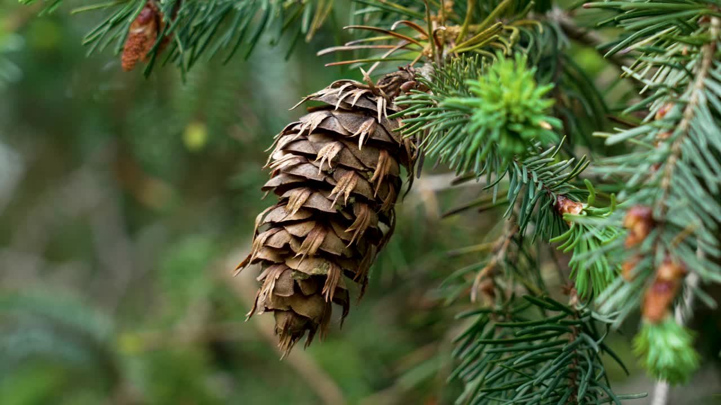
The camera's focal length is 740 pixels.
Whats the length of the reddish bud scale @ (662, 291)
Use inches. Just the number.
0.5

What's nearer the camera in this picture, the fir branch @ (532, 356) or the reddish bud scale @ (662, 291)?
reddish bud scale

